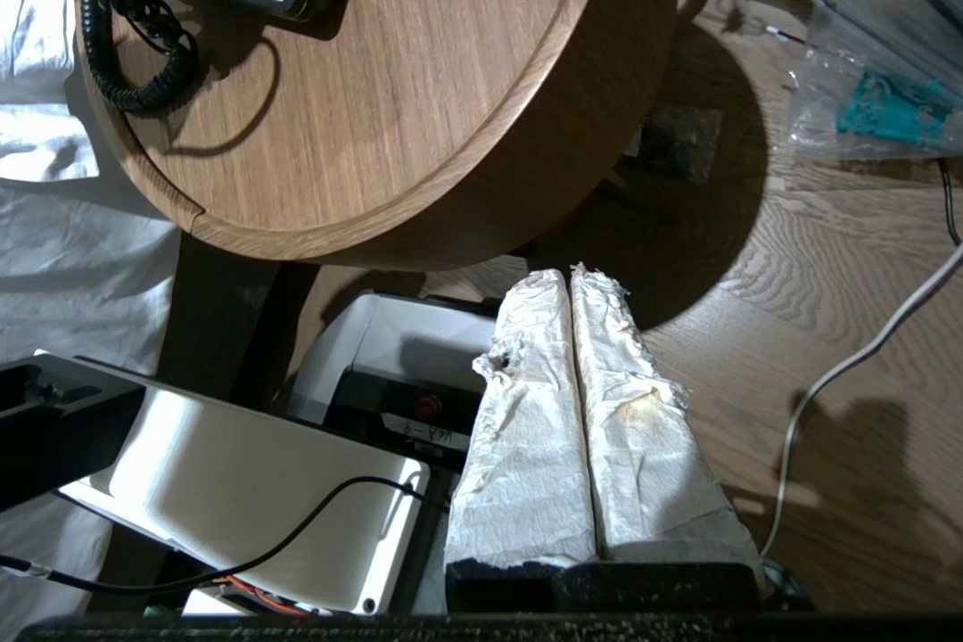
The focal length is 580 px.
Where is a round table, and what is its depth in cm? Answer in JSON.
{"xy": [372, 133], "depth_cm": 31.6}
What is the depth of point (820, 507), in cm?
76.7
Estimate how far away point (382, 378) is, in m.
0.719
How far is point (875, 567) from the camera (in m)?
0.745
